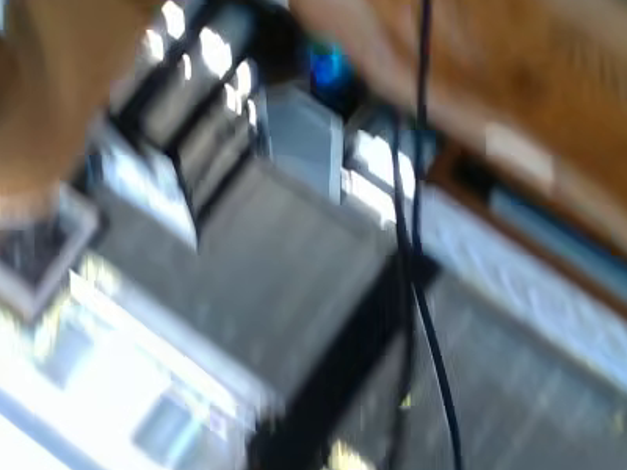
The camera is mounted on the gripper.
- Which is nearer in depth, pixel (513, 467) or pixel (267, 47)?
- Pixel (267, 47)
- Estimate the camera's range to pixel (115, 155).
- 6.8 feet
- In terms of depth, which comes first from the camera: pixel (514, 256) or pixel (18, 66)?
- Pixel (18, 66)
